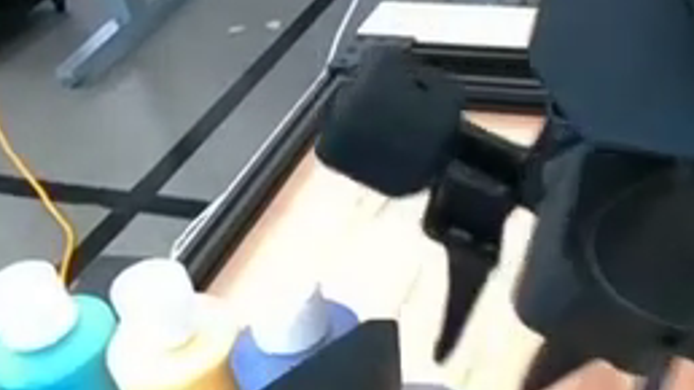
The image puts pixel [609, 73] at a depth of 0.179 m.
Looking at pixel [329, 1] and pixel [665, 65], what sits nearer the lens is pixel [665, 65].
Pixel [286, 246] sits 0.598 m from the camera.
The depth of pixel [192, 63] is 2.704 m.
